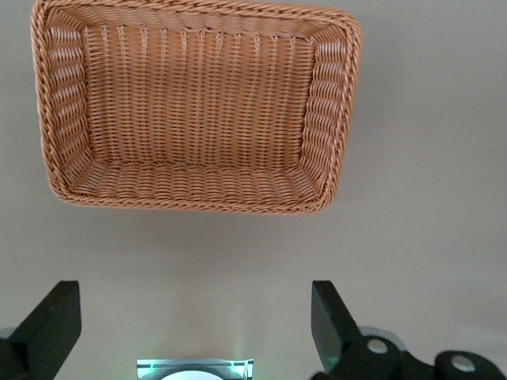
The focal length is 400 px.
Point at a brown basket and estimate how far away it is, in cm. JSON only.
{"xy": [181, 101], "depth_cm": 48.7}
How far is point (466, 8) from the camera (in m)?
0.470
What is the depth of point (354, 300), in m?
0.618
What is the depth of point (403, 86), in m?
0.500
